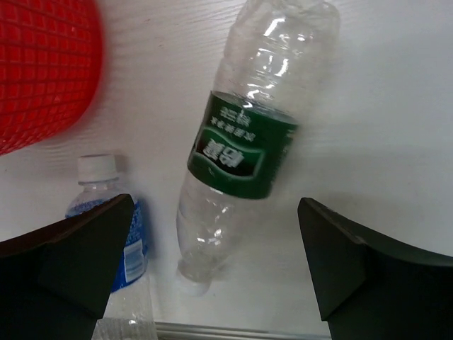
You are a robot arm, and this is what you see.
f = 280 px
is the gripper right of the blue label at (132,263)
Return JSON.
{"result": true}
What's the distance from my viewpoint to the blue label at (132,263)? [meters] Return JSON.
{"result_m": 0.243}
